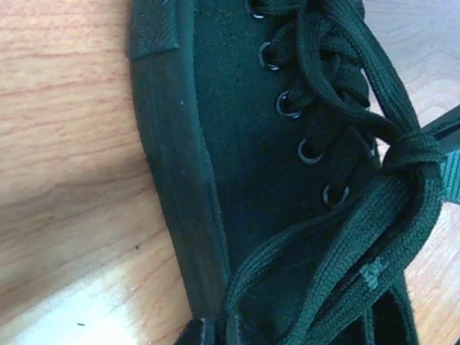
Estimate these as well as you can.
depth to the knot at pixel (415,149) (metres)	0.110
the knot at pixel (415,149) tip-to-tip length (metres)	0.014
